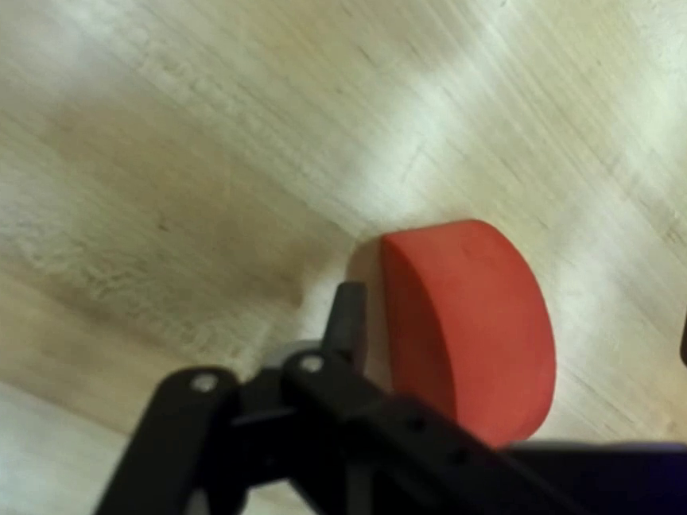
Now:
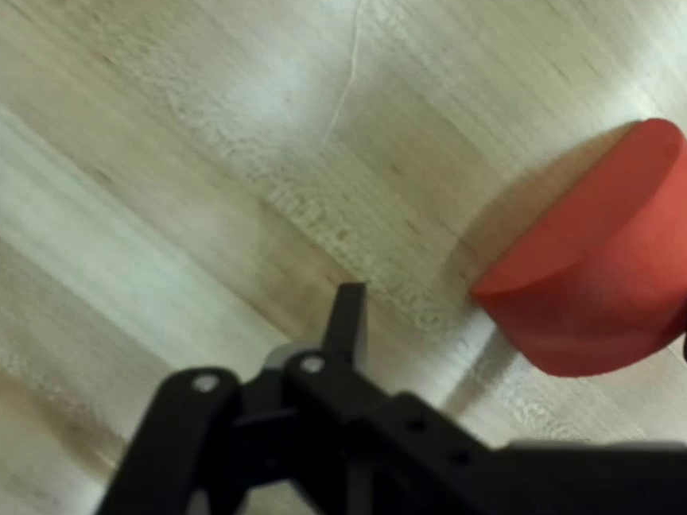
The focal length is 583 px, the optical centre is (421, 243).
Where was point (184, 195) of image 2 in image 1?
[46, 344]
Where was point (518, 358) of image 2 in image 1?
hidden
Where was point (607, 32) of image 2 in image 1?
[469, 116]
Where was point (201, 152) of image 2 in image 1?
[61, 295]
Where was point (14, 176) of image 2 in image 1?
out of view
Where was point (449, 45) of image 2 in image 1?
[324, 146]
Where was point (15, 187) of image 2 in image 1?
out of view
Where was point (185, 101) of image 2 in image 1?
[34, 242]
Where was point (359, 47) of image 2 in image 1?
[230, 158]
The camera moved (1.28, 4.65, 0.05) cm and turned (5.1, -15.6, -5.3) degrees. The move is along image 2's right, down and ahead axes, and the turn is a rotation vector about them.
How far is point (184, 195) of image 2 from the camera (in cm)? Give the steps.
Match in image 1: (46, 344)
Lens distortion: small
With the camera's turn undone = (46, 344) rotated by (-5.1, 15.6, 5.3) degrees = (228, 358)
Parallax in y = 358 - 195 = 163 px
Pixels from centre = 358 - 243 = 115 px
Depth = (focal length · move down - pixels from centre · move ahead) / parallax = (583 · 4.65 - 115 · 0.05) / 163 = (2710.95 - 5.75) / 163 = 2705.2 / 163 = 16.6 cm
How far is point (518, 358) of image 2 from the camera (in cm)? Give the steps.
Match in image 1: hidden, so can't triangulate
Depth ≈ 19.5 cm
